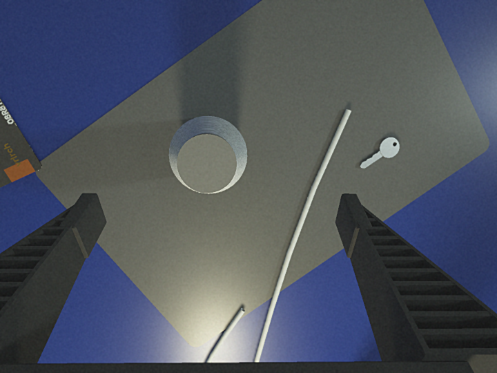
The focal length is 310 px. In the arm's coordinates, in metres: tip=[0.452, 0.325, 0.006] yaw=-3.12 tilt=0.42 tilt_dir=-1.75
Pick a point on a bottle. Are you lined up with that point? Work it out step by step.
Bottle: pixel (208, 155)
Going straight down, the gripper lands at: (219, 186)
Gap right in the image ≈ -0.006 m
Gap up in the image ≈ 0.021 m
Image right, in the arm's axes = (cos(yaw), sin(yaw)) = (cos(-3.12), sin(-3.12)) = (-1.000, -0.022)
Image up, in the arm's axes = (-sin(yaw), cos(yaw)) = (0.022, -1.000)
Move = gap right · image right + gap up · image up = -0.006 · (-1.000, -0.022) + 0.021 · (0.022, -1.000) = (0.006, -0.021) m
Goal = tip + move = (0.452, 0.325) + (0.006, -0.021) = (0.458, 0.304) m
Length of the move = √(0.006² + (-0.021)²) = 0.022 m
Lined up (within 0.02 m)? 0.022 ≥ 0.02, so no
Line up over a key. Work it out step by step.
Key: pixel (383, 151)
Going straight down, the gripper lands at: (219, 186)
Gap right in the image ≈ 0.152 m
Gap up in the image ≈ 0.010 m
Image right, in the arm's axes = (cos(yaw), sin(yaw)) = (cos(-3.12), sin(-3.12)) = (-1.000, -0.022)
Image up, in the arm's axes = (-sin(yaw), cos(yaw)) = (0.022, -1.000)
Move = gap right · image right + gap up · image up = 0.152 · (-1.000, -0.022) + 0.010 · (0.022, -1.000) = (-0.152, -0.013) m
Goal = tip + move = (0.452, 0.325) + (-0.152, -0.013) = (0.300, 0.312) m
Length of the move = √((-0.152)² + (-0.013)²) = 0.153 m
Lined up before moving (within 0.02 m)? 0.153 ≥ 0.02, so no
